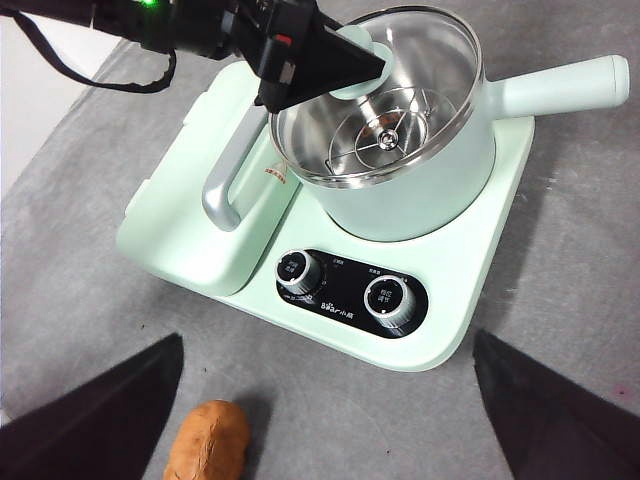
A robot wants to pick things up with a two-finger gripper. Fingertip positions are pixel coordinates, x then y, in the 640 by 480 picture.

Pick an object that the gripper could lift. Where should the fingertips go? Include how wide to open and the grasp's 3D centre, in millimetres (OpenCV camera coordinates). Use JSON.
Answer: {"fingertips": [[270, 257], [342, 286]], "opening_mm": 79, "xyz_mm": [-20, 27, 373]}

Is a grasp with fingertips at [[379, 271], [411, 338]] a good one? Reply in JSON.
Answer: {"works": false, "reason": "blocked"}

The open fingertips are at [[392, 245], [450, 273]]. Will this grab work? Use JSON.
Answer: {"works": false, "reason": "misses"}

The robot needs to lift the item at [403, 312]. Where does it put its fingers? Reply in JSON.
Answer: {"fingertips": [[351, 308], [438, 298]]}

